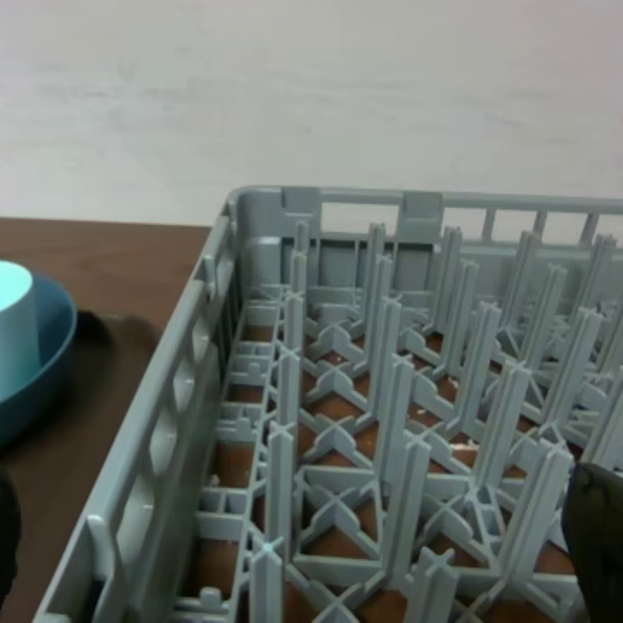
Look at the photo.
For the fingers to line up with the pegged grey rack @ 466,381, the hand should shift 11.2 cm right.
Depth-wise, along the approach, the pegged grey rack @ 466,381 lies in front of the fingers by 21.9 cm.
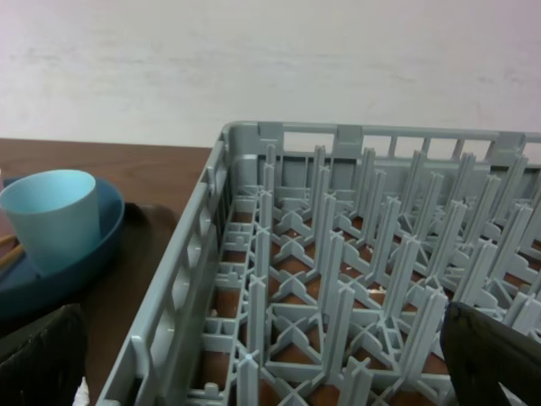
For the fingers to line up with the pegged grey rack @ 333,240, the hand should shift 5.5 cm right.
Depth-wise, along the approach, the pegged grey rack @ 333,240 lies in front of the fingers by 15.8 cm.
